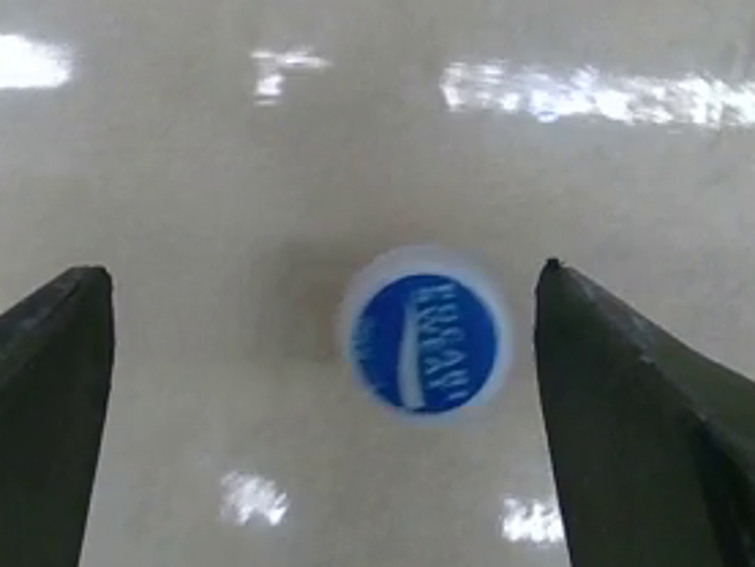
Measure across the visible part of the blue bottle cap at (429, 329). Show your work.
Physical span: about 2.7 cm
Edges: (358, 369), (496, 292)
Span in pixels = sqrt((496 - 358)^2 + (369 - 292)^2) = 158 px
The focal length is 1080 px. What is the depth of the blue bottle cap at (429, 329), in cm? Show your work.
Distance = focal length * physical span / span in pixels = 1080 * 2.7 / 158 = 18.5 cm
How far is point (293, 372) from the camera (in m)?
0.20
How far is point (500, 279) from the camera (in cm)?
19.7
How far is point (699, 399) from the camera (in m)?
0.10
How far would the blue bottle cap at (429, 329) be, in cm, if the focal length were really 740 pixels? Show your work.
Distance = focal length * physical span / span in pixels = 740 * 2.7 / 158 = 12.6 cm
